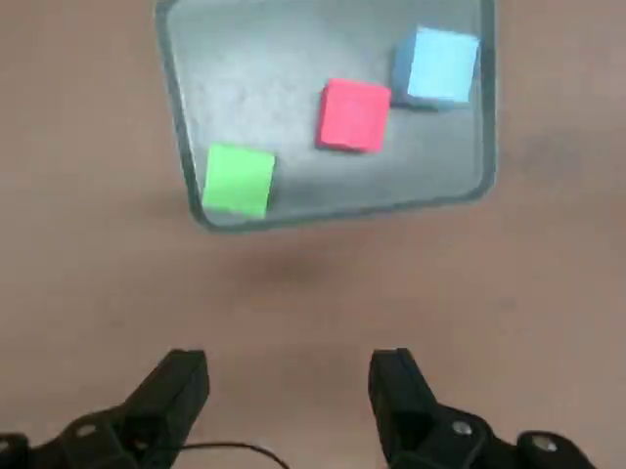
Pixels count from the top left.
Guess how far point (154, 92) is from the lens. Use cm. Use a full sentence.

The camera sees point (154, 92) at a depth of 38.9 cm.

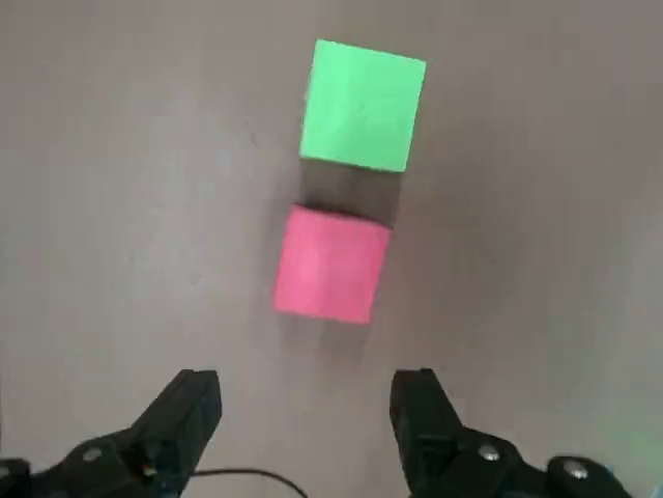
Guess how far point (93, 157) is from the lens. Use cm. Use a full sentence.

The camera sees point (93, 157) at a depth of 26.3 cm.

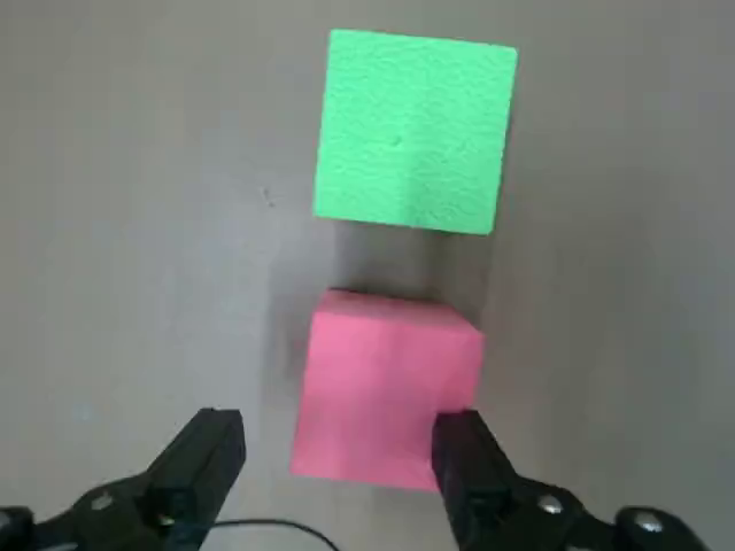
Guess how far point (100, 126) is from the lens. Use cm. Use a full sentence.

The camera sees point (100, 126) at a depth of 20.5 cm.

